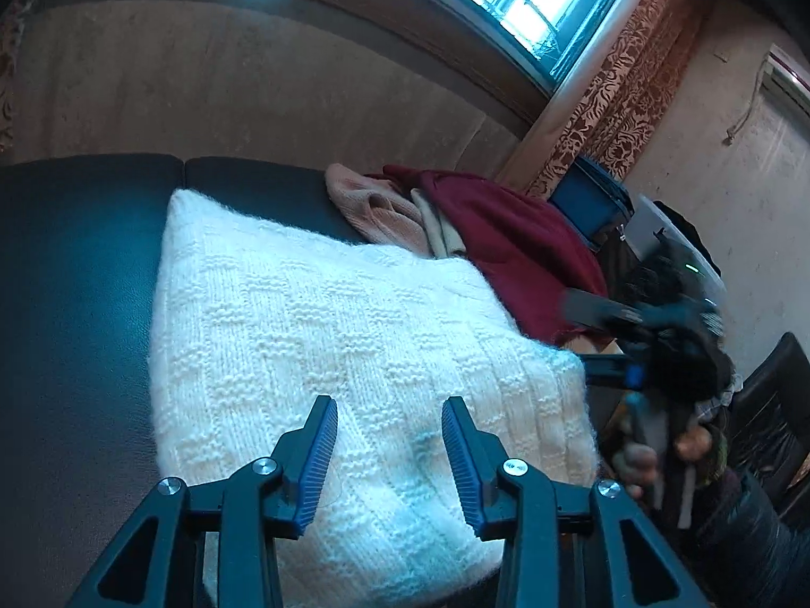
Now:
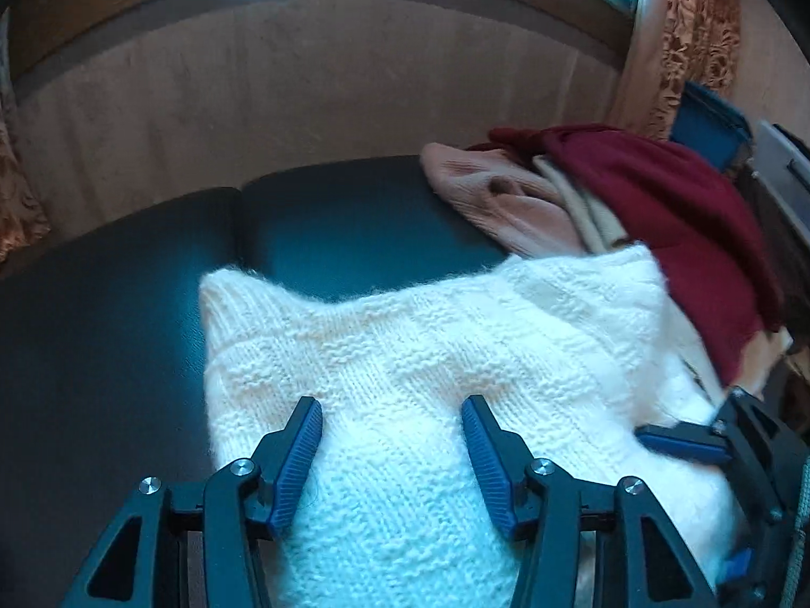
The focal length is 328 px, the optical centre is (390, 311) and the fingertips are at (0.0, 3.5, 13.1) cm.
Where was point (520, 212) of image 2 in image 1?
[388, 222]
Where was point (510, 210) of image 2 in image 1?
[381, 219]
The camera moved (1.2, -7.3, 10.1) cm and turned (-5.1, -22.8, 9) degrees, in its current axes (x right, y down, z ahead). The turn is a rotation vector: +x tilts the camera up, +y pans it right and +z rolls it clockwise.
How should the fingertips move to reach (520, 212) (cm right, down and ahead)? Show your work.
Match in image 1: (388, 222)
Lens distortion: too large to triangulate
Depth ≈ 31.3 cm
Right of the camera ≈ 13.6 cm
Down from the camera ≈ -10.4 cm
From the fingertips = (right, down, depth) - fingertips = (13.6, -10.4, 31.3) - (0.0, 3.5, 13.1) = (13.6, -13.9, 18.2) cm
Between the fingers? no
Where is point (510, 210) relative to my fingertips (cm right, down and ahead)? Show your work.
Match in image 1: (381, 219)
Lens distortion: too large to triangulate
Depth ≈ 31.3 cm
Right of the camera ≈ 12.4 cm
Down from the camera ≈ -10.5 cm
From the fingertips = (right, down, depth) - fingertips = (12.4, -10.5, 31.3) - (0.0, 3.5, 13.1) = (12.4, -14.0, 18.2) cm
Between the fingers? no
